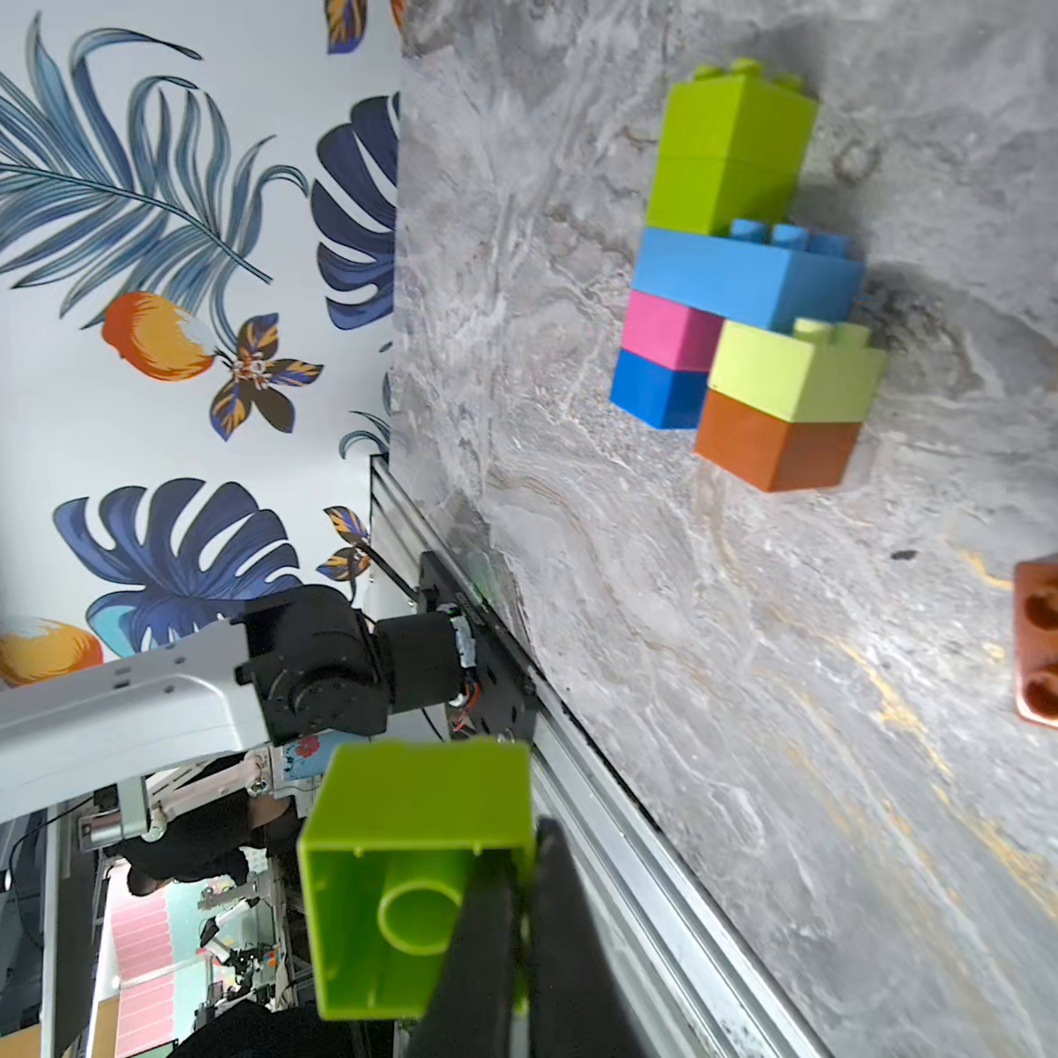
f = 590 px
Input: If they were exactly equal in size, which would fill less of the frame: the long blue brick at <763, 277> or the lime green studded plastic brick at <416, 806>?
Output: the long blue brick
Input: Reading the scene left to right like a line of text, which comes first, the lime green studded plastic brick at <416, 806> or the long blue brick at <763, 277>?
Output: the lime green studded plastic brick
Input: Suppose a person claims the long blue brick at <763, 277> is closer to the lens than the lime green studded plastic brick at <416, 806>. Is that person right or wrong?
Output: wrong
